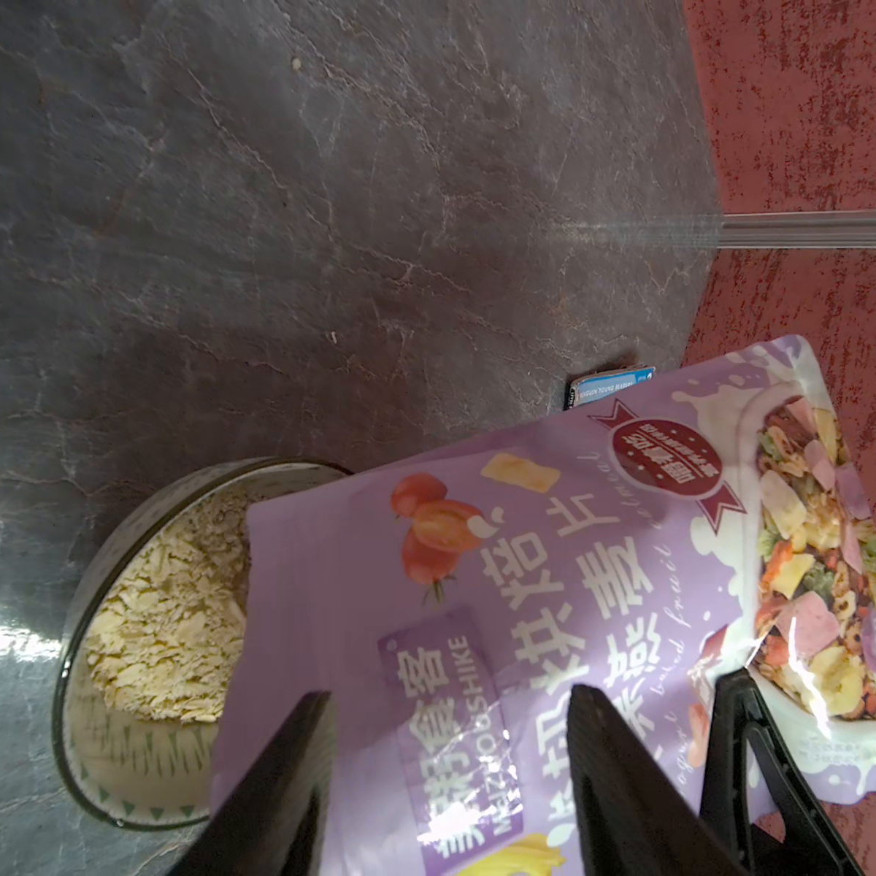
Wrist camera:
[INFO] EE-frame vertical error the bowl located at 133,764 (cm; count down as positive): 6.8
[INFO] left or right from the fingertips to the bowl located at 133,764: left
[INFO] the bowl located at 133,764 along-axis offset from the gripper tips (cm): 3.2
